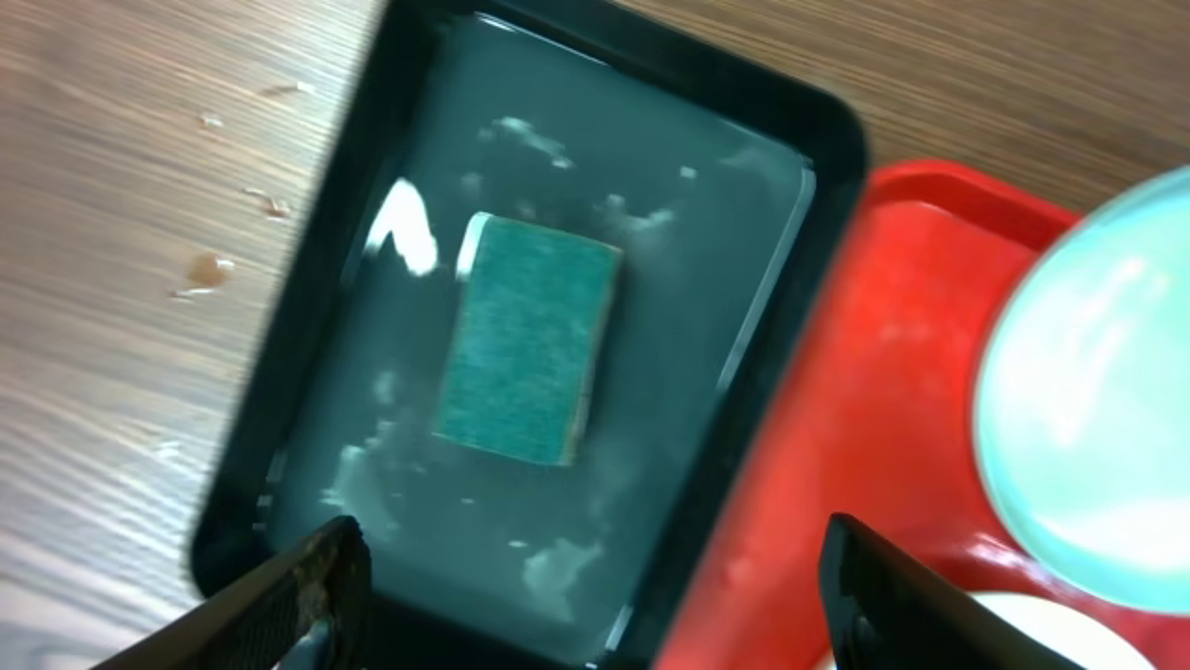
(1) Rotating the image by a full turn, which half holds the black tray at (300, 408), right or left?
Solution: Left.
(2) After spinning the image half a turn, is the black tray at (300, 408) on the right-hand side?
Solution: Yes.
